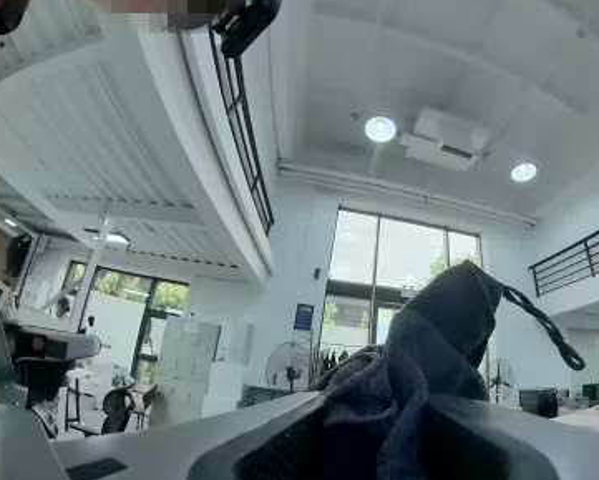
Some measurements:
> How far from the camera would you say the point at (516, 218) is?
Close to 4.443 meters.
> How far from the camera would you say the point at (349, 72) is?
Close to 4.214 meters.
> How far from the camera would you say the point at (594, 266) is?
Close to 2.468 meters.
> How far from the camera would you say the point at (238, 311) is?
Close to 4.296 meters.
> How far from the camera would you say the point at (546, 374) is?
Close to 3.122 meters.
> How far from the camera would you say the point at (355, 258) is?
Close to 4.929 meters.
